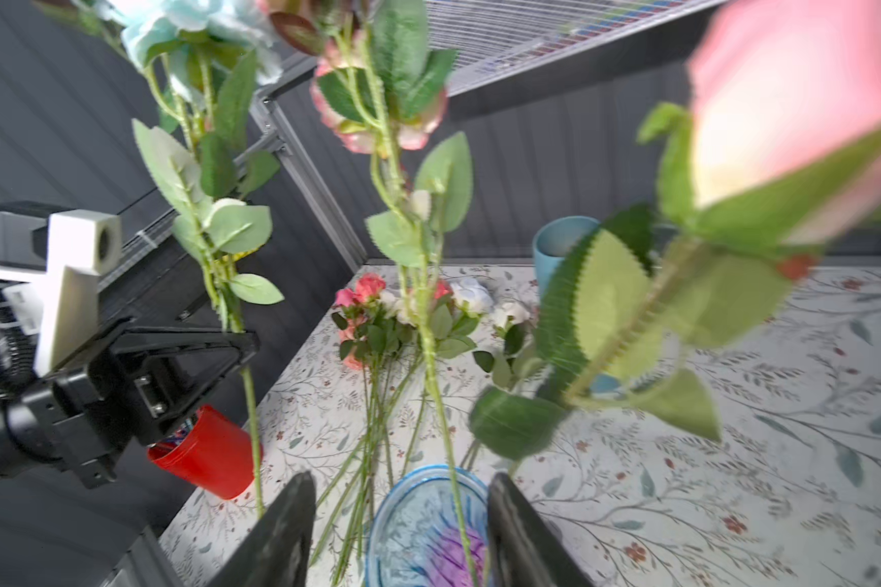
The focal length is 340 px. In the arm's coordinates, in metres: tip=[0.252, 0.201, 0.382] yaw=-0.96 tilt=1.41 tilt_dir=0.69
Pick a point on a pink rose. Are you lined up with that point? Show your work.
Pink rose: at (795, 66)
Going straight down, the gripper lands: below the image
Gap right in the image ≈ 0.105 m
Gap up in the image ≈ 0.028 m
Image right, in the arm's axes = (cos(yaw), sin(yaw)) = (cos(-0.96), sin(-0.96)) = (0.574, -0.819)
Image up, in the arm's axes = (-sin(yaw), cos(yaw)) = (0.819, 0.574)
Move = gap right · image right + gap up · image up = 0.105 · (0.574, -0.819) + 0.028 · (0.819, 0.574) = (0.083, -0.070) m
Goal = tip + move = (0.252, 0.201) + (0.083, -0.070) = (0.335, 0.131) m
Length of the move = √(0.083² + (-0.070)²) = 0.109 m
Lined up (within 0.02 m)? 0.109 ≥ 0.02, so no
